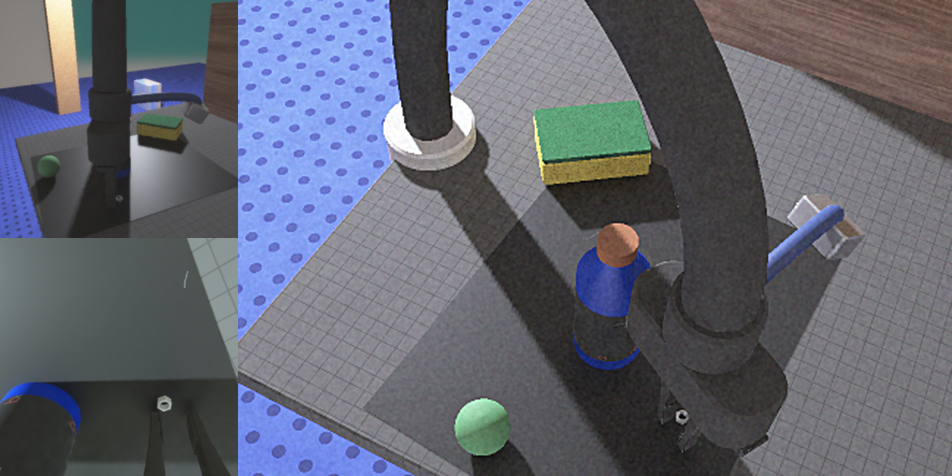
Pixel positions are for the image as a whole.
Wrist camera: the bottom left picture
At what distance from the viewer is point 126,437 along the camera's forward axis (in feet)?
0.647

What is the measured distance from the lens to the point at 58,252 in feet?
0.450

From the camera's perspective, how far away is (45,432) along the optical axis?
144mm

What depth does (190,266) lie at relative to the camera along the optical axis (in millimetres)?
134

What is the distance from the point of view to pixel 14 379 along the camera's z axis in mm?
178

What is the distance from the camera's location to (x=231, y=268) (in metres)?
0.134

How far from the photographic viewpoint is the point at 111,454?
20.7 cm
